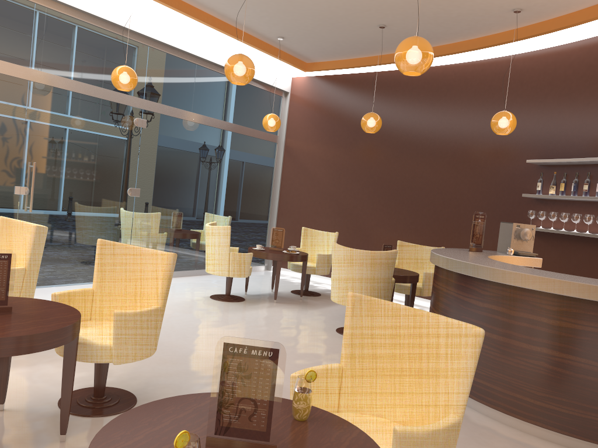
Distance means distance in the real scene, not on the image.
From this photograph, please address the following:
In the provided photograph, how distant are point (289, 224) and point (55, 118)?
15.6 feet

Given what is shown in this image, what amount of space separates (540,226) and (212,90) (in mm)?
5364

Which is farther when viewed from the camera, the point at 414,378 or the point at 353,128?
the point at 353,128

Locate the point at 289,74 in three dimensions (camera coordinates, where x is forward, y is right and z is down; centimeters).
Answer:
(998, -17, -289)

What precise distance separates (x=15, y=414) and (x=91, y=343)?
61 cm

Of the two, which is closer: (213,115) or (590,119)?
(590,119)

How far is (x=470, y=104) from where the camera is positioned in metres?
7.79

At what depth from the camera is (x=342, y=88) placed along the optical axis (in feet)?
30.8

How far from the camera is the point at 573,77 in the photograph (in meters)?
6.51

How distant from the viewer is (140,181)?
7537 mm

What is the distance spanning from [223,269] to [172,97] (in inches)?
114

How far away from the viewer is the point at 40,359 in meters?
4.00

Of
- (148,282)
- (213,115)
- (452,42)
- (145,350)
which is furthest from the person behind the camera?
(213,115)

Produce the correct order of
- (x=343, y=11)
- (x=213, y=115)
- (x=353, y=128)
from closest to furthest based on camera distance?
1. (x=343, y=11)
2. (x=213, y=115)
3. (x=353, y=128)

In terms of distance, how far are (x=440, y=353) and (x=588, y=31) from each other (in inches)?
230

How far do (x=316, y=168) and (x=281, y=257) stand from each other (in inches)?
119

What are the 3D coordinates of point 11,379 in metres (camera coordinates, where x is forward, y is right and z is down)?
(3.55, -1.97, 1.07)

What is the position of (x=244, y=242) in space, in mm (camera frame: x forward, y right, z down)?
(9574, -1009, 340)

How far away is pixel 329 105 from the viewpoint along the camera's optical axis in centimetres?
953

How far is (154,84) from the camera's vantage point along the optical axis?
24.8 ft

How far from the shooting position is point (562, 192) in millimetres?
6367

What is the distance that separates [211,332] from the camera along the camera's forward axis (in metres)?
5.27

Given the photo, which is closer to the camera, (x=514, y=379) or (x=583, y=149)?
(x=514, y=379)
